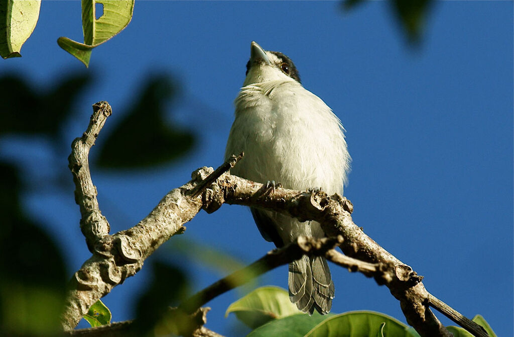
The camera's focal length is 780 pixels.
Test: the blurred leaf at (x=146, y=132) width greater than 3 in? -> nope
